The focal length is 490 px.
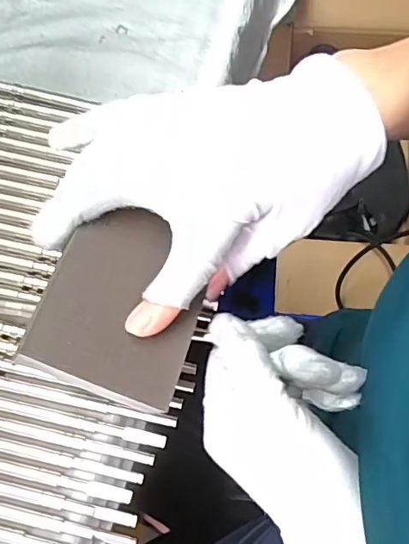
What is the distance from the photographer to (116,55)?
0.37 m

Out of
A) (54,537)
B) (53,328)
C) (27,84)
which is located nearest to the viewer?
(53,328)

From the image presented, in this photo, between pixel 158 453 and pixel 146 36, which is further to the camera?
pixel 146 36

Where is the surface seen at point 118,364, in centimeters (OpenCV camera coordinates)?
(-3.7, 4.1, 21.4)

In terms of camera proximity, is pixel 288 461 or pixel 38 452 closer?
pixel 288 461

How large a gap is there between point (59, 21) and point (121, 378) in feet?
0.98

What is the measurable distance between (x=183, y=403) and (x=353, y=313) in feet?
0.89

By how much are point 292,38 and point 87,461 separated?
626 mm

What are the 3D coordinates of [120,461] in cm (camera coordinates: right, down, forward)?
(-4.4, 9.9, 25.5)

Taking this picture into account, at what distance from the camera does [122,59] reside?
368 mm

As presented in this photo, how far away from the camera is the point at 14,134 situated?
1.110 ft

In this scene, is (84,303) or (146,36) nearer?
(84,303)

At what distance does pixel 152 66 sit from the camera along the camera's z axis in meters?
0.37

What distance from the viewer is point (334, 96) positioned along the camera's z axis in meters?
0.24

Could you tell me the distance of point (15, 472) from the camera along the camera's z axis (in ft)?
0.83

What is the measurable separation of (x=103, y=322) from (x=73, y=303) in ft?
0.05

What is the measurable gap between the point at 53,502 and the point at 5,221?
0.550 feet

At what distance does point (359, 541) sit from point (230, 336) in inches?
4.18

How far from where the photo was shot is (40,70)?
0.36 metres

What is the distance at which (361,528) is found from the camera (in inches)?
8.11

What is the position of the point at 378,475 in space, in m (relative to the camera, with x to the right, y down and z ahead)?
(0.074, 0.086, 0.204)

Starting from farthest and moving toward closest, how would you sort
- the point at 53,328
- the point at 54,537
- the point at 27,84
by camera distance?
the point at 27,84, the point at 54,537, the point at 53,328

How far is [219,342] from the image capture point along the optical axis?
249 millimetres
